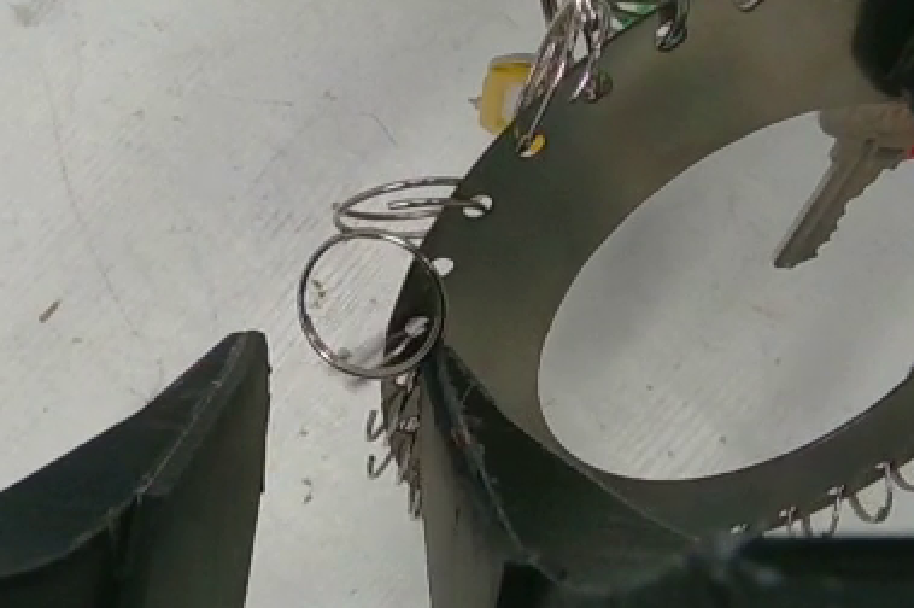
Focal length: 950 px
Are my fingertips within 5 centimetres of the small silver key at pixel (871, 133)?
(A) No
(B) Yes
=> A
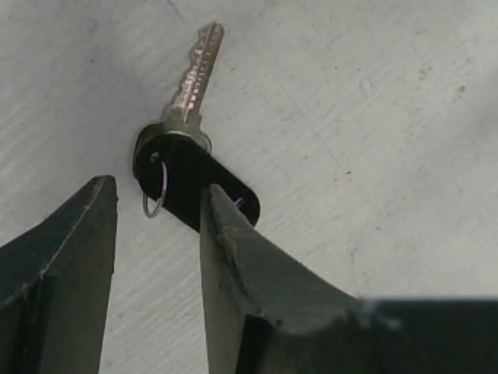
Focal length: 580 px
Are my fingertips within 6 centimetres of the silver key?
(A) Yes
(B) No
=> A
